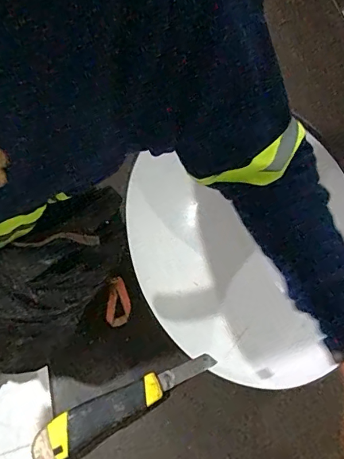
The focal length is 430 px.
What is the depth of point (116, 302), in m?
0.532
